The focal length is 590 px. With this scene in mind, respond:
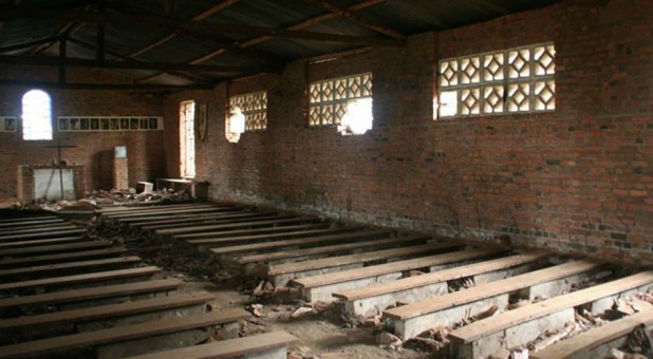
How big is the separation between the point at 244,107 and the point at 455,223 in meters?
6.60

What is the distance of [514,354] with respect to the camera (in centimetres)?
363

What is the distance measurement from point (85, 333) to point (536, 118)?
16.2 ft

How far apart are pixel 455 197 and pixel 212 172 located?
26.2ft

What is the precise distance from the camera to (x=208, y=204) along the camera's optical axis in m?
12.9

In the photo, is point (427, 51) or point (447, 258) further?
point (427, 51)

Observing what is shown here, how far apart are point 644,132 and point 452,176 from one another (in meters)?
2.40

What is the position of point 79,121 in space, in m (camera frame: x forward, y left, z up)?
(16.50, 6.95, 1.62)

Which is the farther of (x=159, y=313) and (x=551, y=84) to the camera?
(x=551, y=84)

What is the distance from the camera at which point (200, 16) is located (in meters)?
9.03

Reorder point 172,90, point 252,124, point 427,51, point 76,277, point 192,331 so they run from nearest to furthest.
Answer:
1. point 192,331
2. point 76,277
3. point 427,51
4. point 252,124
5. point 172,90

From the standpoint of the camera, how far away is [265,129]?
11.6 meters

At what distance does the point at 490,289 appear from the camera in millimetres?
4762

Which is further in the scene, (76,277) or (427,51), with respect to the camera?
(427,51)

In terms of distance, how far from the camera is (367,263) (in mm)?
6211

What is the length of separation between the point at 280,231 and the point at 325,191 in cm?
159

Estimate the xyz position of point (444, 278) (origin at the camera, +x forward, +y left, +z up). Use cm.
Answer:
(525, -106, -89)

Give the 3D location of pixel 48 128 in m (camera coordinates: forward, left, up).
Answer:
(16.20, 7.71, 1.42)

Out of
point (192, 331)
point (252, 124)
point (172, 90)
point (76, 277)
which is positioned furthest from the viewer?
point (172, 90)

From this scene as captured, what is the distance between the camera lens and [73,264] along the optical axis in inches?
235

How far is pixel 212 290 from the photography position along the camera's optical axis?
5824 millimetres

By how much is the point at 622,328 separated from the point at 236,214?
300 inches

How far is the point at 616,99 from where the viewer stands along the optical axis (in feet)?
18.6
